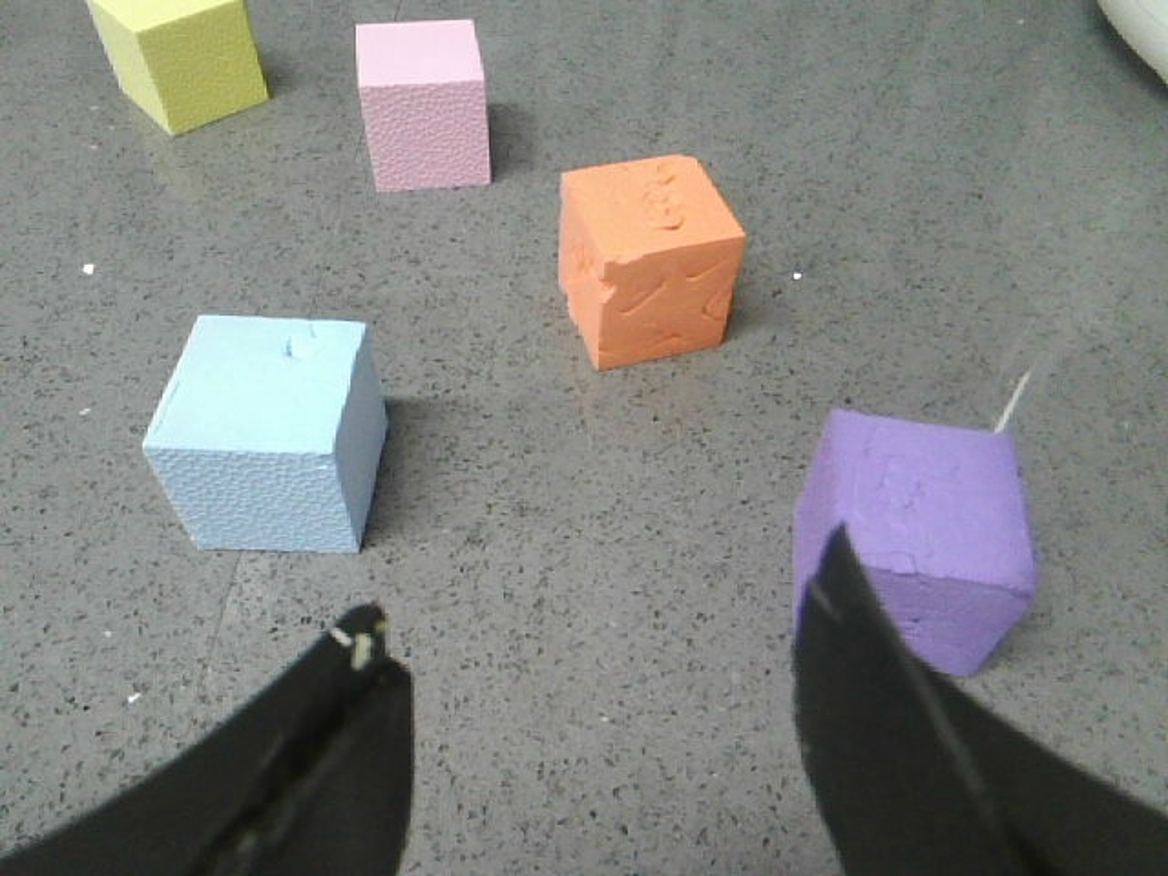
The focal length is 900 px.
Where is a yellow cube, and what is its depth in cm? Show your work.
Pixel: (185, 59)
Opposite edges: (115, 71), (251, 36)
Span in the image = sqrt((251 - 115)^2 + (71 - 36)^2) = 140 px
True span: about 8.0 cm
Distance = focal length * true span / span in the image = 900 * 8.0 / 140 = 51.4 cm
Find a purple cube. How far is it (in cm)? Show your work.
Pixel: (926, 497)
Opposite edges: (795, 527), (1033, 561)
Span in the image = sqrt((1033 - 795)^2 + (561 - 527)^2) = 240 px
True span: about 7.7 cm
Distance = focal length * true span / span in the image = 900 * 7.7 / 240 = 28.9 cm
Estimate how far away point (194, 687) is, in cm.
29.4
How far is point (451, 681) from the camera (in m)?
0.297
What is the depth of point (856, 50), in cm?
57.6
